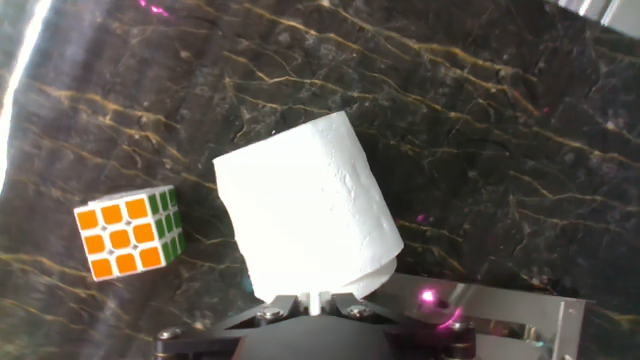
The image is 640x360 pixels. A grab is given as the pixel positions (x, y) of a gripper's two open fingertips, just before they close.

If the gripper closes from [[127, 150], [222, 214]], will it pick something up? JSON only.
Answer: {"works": false, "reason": "slips"}

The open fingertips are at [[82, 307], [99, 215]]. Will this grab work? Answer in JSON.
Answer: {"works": false, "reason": "finger_hits_object"}

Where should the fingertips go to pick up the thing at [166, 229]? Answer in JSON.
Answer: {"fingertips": [[94, 192], [184, 261]]}

